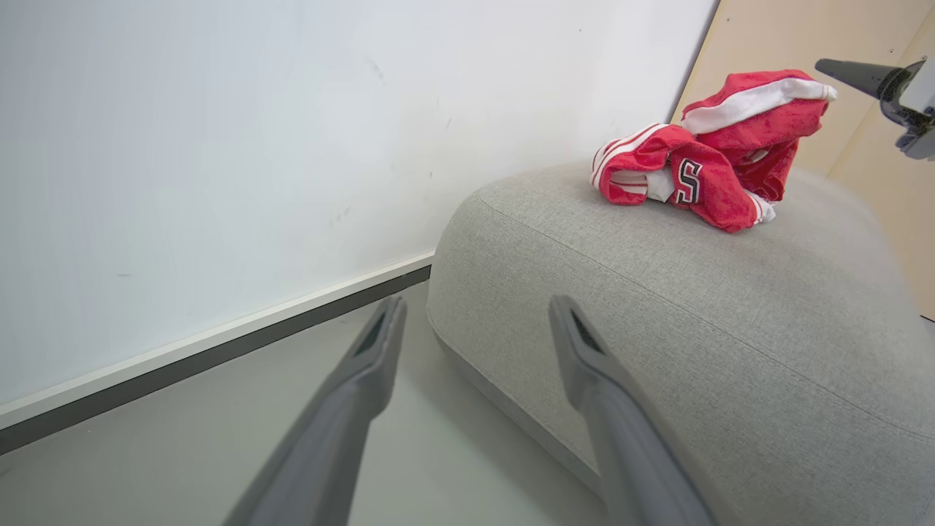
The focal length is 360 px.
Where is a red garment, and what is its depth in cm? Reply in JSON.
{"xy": [709, 192], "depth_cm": 38.4}
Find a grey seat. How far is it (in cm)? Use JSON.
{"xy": [757, 322], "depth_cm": 30.5}
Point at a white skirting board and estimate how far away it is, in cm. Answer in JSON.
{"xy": [115, 377], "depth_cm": 44.3}
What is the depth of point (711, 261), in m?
0.355
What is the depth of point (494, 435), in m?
0.544
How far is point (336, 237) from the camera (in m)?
0.608
